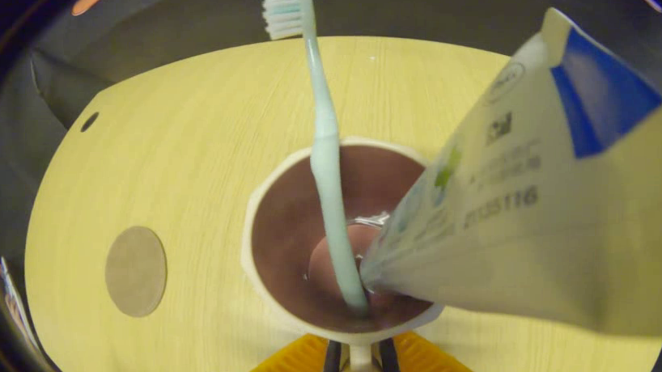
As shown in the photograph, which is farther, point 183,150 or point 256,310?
point 183,150

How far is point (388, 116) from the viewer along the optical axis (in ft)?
0.77

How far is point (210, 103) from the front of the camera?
0.898 ft

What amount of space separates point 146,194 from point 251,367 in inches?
8.03

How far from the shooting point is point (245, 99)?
0.885ft

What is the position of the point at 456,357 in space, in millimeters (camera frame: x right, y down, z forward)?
(80, 128, 120)

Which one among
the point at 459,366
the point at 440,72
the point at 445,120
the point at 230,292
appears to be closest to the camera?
the point at 459,366

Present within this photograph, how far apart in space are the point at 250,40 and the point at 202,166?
305mm

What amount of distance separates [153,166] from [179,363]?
0.22 meters

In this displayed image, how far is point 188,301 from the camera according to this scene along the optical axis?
0.519ft

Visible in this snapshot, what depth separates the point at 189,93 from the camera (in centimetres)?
29.6

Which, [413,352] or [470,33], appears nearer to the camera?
[413,352]

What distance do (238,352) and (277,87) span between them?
293 millimetres

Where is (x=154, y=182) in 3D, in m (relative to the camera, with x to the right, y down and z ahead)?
(-0.182, -0.010, 0.221)

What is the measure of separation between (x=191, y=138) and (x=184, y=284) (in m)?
0.17

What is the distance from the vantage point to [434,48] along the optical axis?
0.31 m

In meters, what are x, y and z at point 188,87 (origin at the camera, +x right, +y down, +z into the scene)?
(-0.208, -0.163, 0.306)

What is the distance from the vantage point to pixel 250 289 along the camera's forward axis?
0.526 ft

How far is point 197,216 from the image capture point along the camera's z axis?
196mm

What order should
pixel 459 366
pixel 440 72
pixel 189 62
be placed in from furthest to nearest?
pixel 189 62, pixel 440 72, pixel 459 366

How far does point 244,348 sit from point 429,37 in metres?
0.48

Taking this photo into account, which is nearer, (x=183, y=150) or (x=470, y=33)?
(x=183, y=150)

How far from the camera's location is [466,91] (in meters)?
0.25
